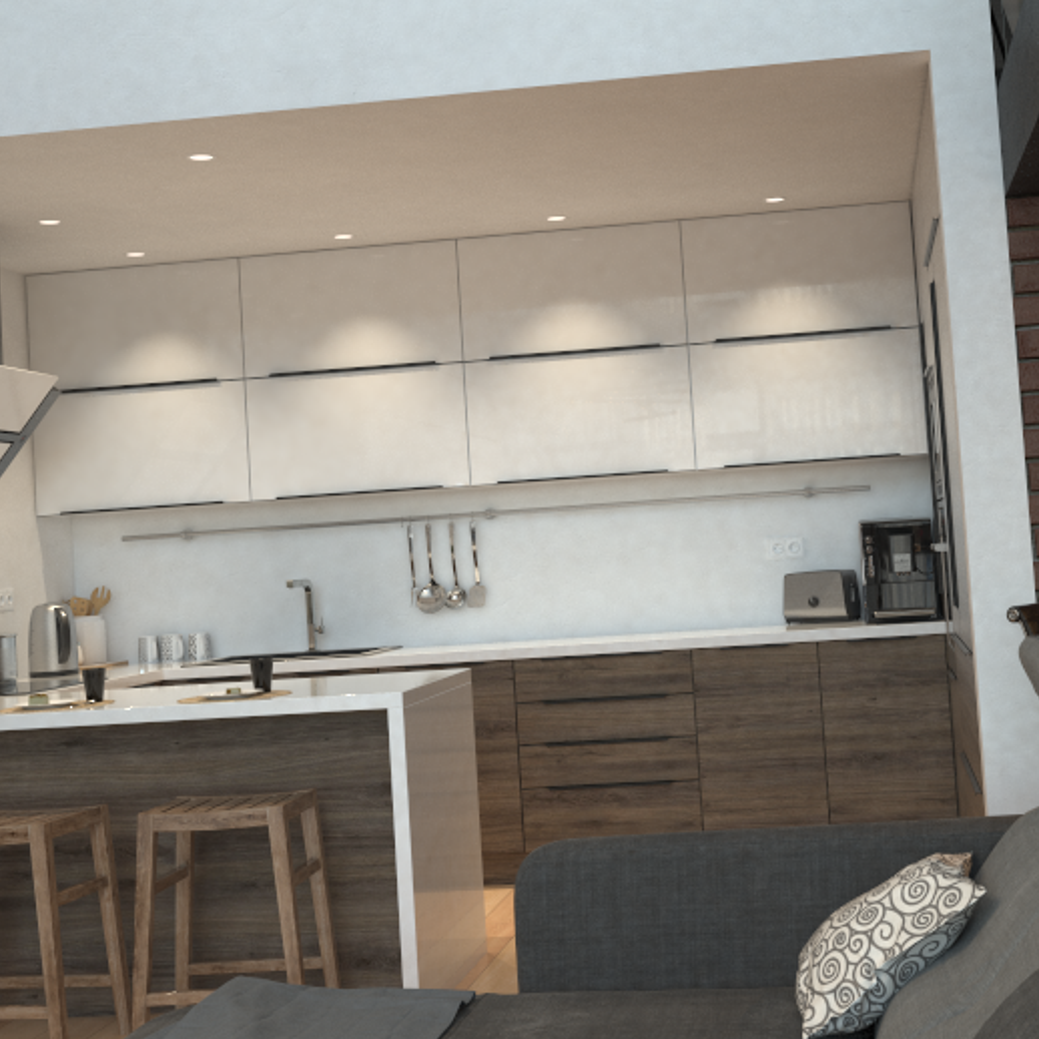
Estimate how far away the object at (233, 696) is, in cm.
482.3
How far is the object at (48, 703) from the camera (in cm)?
487.1
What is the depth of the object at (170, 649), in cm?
708.1
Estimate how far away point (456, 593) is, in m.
6.978
